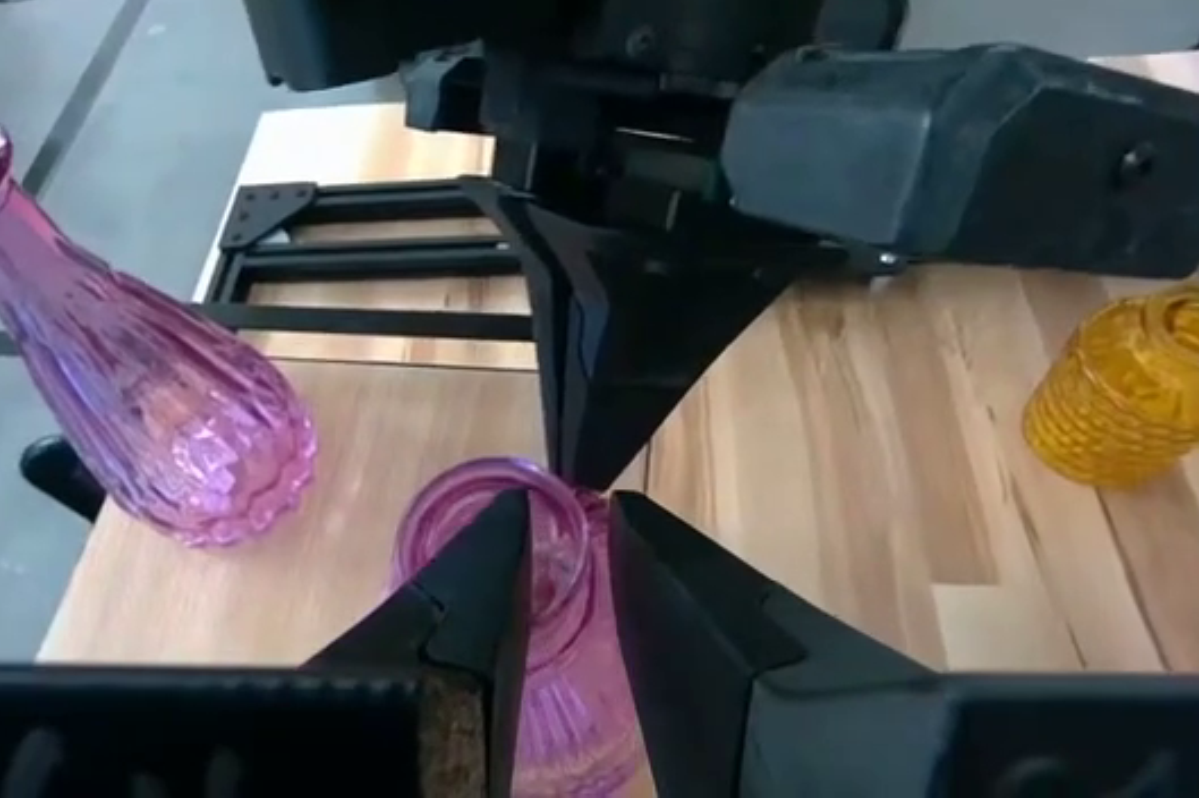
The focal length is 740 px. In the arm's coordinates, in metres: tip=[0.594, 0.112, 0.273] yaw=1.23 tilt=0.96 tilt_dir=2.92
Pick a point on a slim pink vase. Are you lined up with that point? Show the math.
Slim pink vase: pixel (177, 409)
Where the gripper would land if it went straight down: (638, 774)
Offset right in the image ~ -0.121 m
Offset up in the image ~ 0.073 m
Image right, in the arm's axes = (cos(yaw), sin(yaw)) = (cos(1.23), sin(1.23)) = (0.334, 0.942)
Image up, in the arm's axes = (-sin(yaw), cos(yaw)) = (-0.942, 0.334)
Move = offset right * image right + offset up * image up = -0.121 * (0.334, 0.942) + 0.073 * (-0.942, 0.334) = (-0.109, -0.090) m
Goal = tip + move = (0.594, 0.112) + (-0.109, -0.090) = (0.485, 0.022) m
Length of the move = sqrt((-0.109)**2 + (-0.090)**2) = 0.141 m
Lined up (within 0.02 m)? 0.141 >= 0.02, so no
